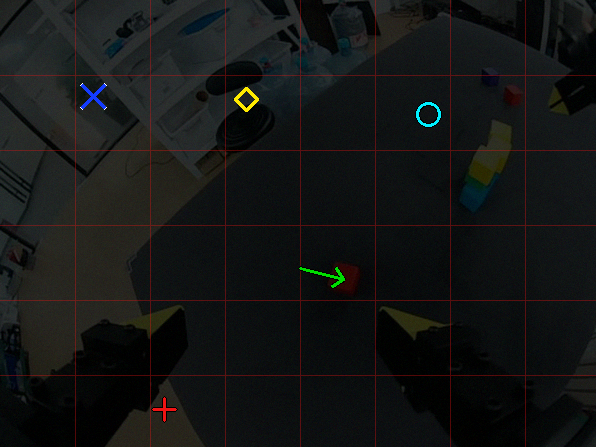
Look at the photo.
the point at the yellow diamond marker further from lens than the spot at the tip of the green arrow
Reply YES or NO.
YES
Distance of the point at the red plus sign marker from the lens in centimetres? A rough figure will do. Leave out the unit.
103
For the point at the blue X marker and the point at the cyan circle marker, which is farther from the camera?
point at the blue X marker
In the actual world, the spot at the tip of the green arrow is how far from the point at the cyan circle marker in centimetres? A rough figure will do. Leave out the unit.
34
